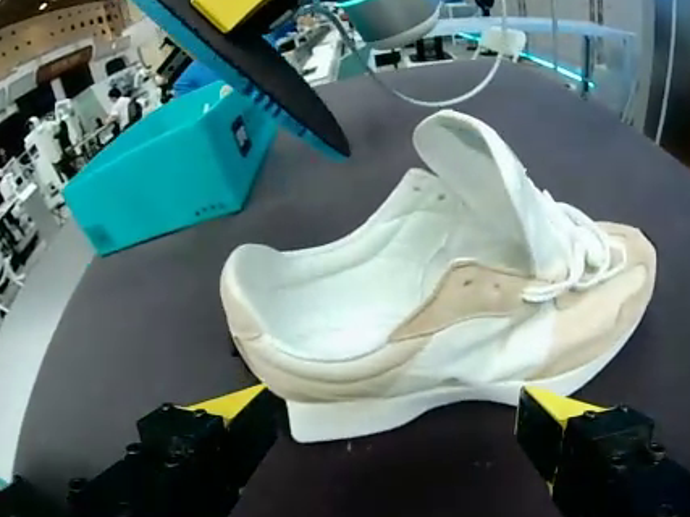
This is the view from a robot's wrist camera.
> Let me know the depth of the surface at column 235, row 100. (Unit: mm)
Roughly 461 mm.
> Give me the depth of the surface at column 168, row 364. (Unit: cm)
Around 28.0 cm.
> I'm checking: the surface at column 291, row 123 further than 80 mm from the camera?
Yes.
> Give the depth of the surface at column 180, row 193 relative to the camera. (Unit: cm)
Estimated at 42.0 cm.
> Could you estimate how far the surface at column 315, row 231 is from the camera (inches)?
14.5 in, roughly.
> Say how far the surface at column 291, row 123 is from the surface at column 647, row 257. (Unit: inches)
It's about 8.9 in.
